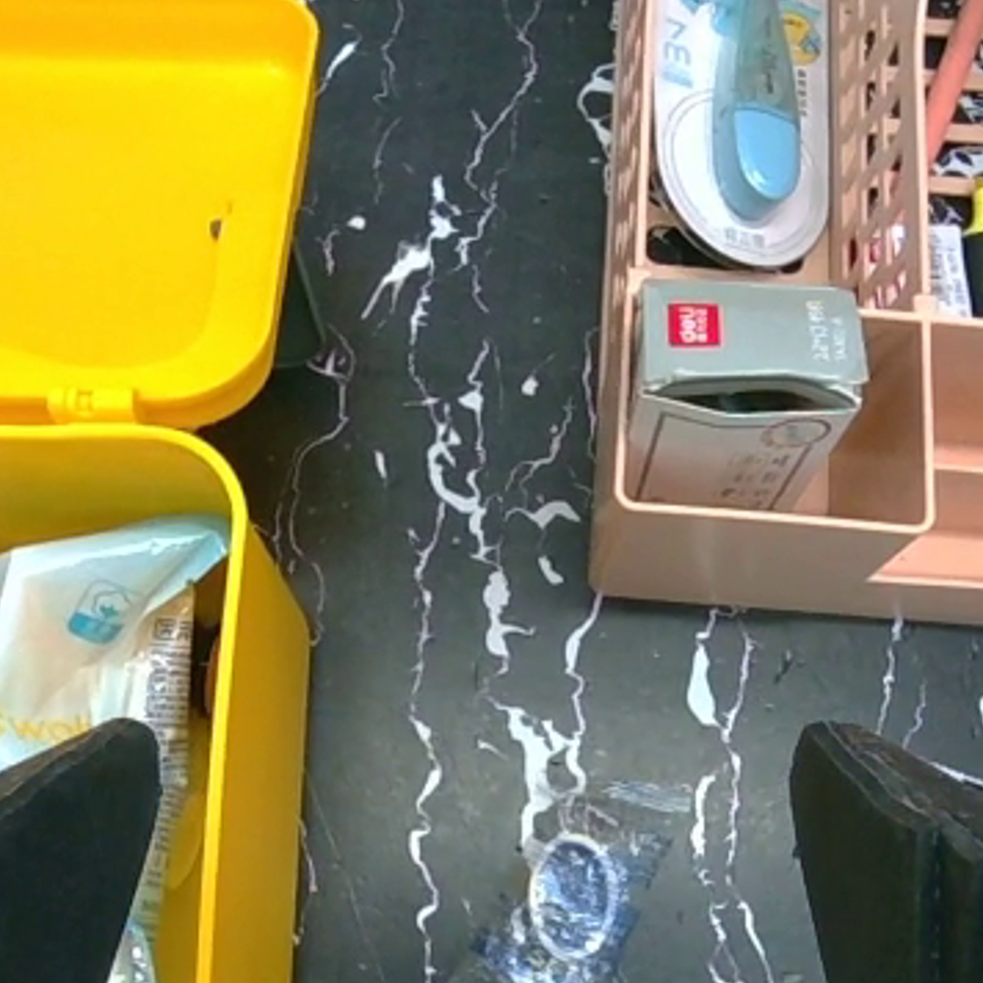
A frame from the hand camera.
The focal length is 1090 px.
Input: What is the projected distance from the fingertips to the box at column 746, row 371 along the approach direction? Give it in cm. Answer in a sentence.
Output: In the gripper's forward direction, the gap from the tips to the box at column 746, row 371 measures 12.5 cm.
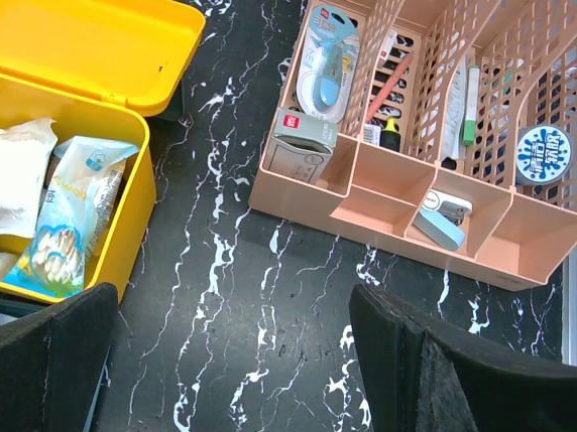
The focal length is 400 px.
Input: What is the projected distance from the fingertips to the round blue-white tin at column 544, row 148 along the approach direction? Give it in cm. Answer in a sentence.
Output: In the gripper's forward direction, the gap from the tips to the round blue-white tin at column 544, row 148 measures 25.8 cm.
